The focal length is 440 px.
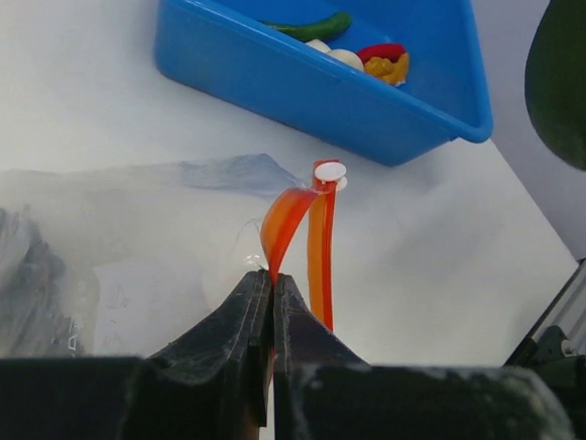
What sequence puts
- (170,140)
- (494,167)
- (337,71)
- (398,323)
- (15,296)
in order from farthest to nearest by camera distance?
(494,167)
(398,323)
(170,140)
(337,71)
(15,296)

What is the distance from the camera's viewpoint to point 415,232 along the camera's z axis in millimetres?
546

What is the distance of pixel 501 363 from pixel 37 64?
1.958 ft

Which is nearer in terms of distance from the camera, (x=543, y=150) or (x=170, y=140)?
(x=170, y=140)

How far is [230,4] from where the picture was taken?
55.5cm

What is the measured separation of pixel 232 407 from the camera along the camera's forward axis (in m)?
0.063

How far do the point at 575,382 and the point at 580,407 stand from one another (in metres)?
0.033

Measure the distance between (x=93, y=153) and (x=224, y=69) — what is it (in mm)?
149

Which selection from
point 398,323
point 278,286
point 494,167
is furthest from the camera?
point 494,167

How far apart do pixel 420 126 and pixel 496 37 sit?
351 millimetres

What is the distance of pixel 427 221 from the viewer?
0.565 m

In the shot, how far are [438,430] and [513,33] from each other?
796 mm

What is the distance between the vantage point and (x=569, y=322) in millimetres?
617

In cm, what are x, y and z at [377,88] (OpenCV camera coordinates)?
(8.0, -12.5, 42.0)

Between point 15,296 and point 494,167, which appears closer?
point 15,296

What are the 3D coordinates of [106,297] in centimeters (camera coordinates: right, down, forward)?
(-15.1, 6.2, 34.9)

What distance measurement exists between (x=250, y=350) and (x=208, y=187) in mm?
354

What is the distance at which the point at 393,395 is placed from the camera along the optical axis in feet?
0.105

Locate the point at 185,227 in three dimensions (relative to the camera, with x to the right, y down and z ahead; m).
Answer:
(-0.100, 0.007, 0.405)

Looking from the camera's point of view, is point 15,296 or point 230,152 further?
point 230,152

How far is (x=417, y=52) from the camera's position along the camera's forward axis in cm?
64.4

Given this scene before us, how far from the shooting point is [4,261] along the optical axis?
0.324 meters

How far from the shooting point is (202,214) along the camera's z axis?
0.419 meters
